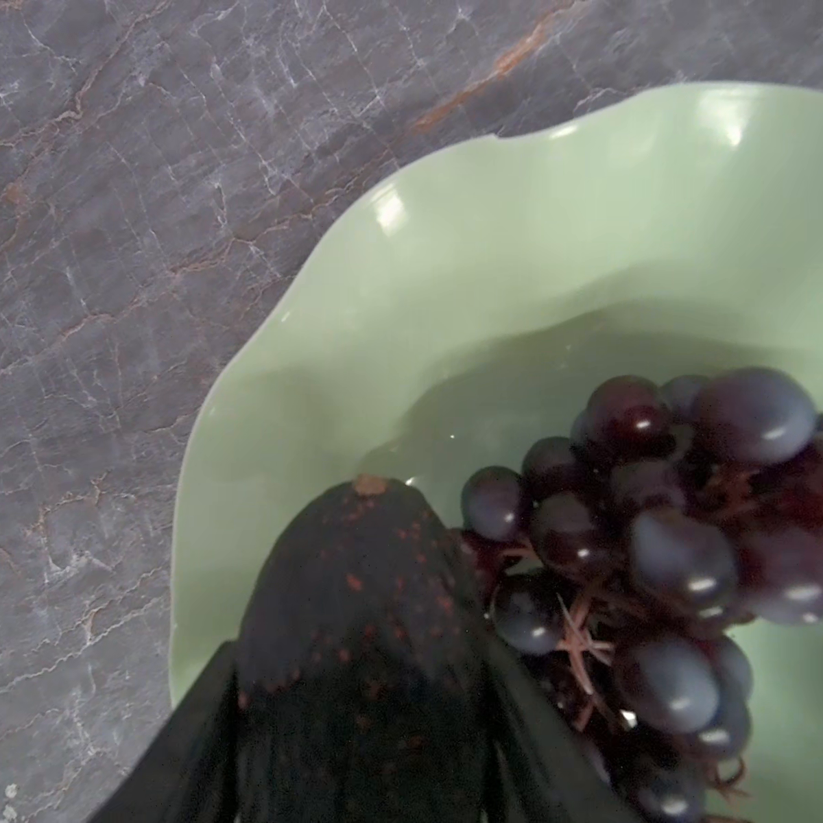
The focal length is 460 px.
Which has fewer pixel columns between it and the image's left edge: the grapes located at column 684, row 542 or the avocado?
the avocado
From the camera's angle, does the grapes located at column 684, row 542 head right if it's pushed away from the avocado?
yes
